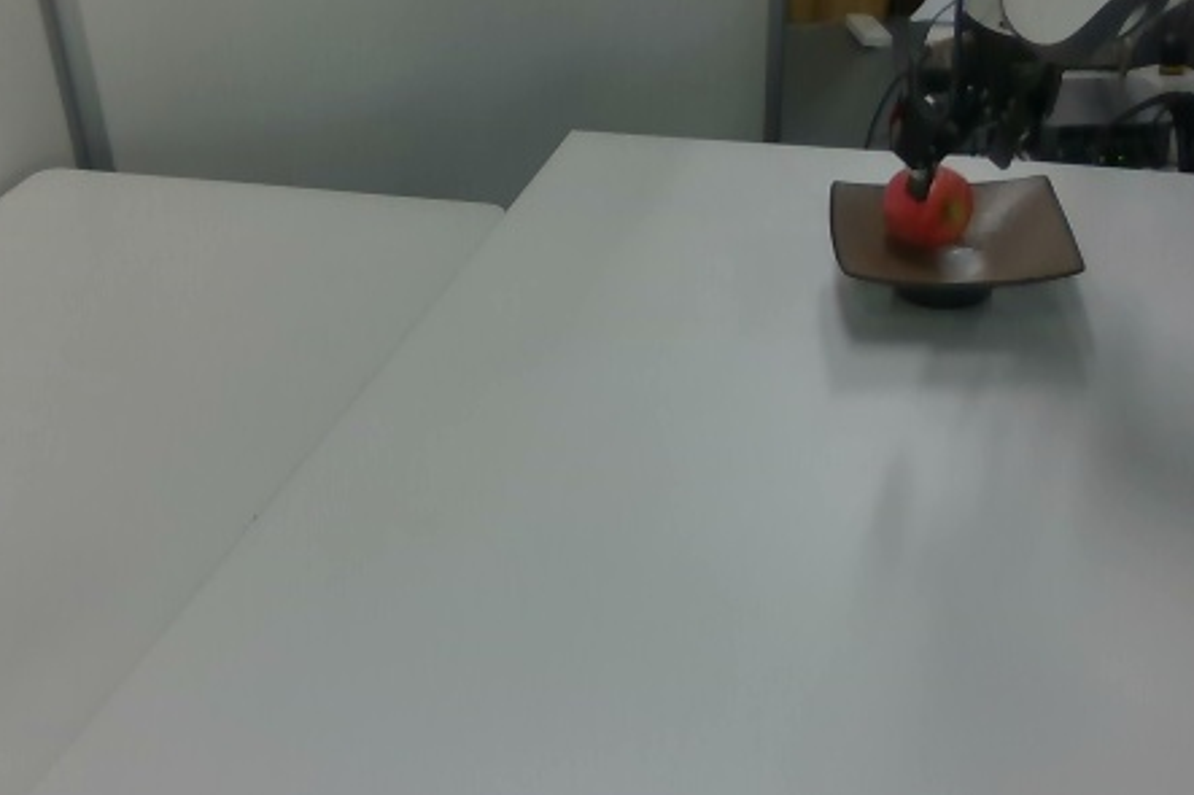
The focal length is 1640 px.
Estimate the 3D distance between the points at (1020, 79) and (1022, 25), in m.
0.18
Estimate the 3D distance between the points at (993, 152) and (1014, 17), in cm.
31.7
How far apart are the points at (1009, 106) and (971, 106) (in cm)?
3.7
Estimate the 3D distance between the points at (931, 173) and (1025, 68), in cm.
11.7
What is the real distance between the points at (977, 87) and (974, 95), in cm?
1.7
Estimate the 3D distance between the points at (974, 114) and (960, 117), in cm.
1.1
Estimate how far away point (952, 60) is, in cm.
131.5
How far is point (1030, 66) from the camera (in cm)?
128.5
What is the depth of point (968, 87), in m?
1.31
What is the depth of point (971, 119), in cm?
133.6
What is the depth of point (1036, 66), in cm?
128.9
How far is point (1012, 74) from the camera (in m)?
1.29
